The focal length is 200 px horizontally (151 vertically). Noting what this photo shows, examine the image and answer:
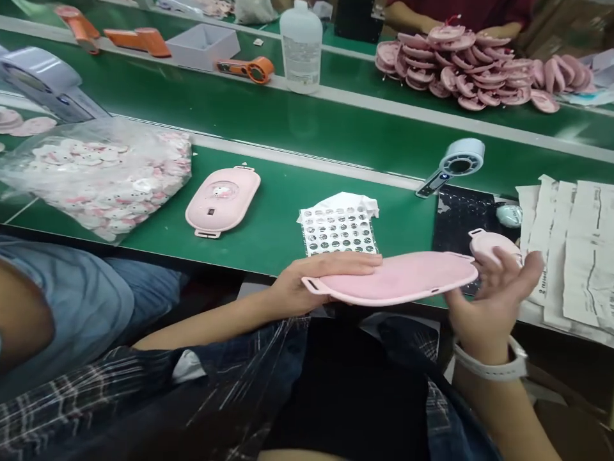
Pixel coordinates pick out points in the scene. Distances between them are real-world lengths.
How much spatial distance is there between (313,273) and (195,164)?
0.41 metres

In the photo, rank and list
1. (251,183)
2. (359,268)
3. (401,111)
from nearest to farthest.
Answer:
(359,268)
(251,183)
(401,111)

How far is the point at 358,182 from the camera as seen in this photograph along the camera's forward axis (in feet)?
1.39

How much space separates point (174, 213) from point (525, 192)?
0.71 metres

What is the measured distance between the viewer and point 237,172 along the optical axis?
0.40 m

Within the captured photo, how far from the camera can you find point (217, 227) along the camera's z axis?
1.175 ft

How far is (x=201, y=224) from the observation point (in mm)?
359

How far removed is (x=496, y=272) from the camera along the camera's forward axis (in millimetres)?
224

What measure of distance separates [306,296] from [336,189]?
300 millimetres

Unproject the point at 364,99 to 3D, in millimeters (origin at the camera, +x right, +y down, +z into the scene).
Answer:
(176, -521, 577)

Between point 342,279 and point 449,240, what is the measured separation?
0.30m

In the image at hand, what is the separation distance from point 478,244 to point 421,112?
57.5 centimetres

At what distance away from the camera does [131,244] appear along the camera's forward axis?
375 mm

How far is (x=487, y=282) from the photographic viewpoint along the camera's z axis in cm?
23.7

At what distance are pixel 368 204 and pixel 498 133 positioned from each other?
586 mm

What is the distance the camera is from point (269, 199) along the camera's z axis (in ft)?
1.32

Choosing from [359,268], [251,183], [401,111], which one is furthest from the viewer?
[401,111]

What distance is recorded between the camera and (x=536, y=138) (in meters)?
0.51

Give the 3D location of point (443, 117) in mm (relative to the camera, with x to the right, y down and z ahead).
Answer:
(422, -461, 551)

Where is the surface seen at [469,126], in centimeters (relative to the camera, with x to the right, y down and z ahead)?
(49.1, -41.2, 52.7)

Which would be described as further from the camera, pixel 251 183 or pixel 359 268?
pixel 251 183

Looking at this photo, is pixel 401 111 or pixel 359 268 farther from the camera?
pixel 401 111
